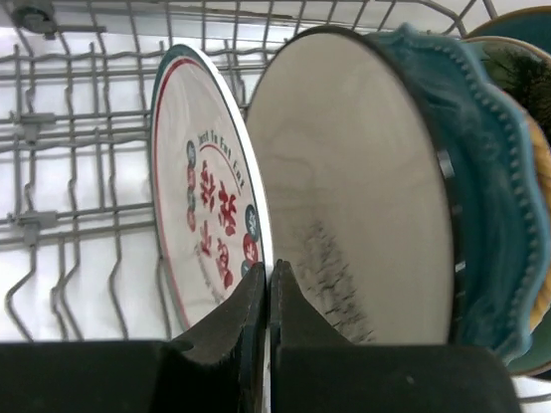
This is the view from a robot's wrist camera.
- Which is nearer to the camera, would you say: the spot at <81, 224> or the spot at <459, 26>?
= spot at <81, 224>
- What is the distance between the camera and the spot at <107, 122>? Answer in centimetres. Leave out the unit.
= 33.0
- Give me the range from the camera to the spot at <13, 33>. Answer in centimetres. Leave out the unit.
= 34.8
- What depth would a depth sensor at the camera report for the spot at <400, 102>? Answer in centimetres. Leave out the unit.
= 13.6
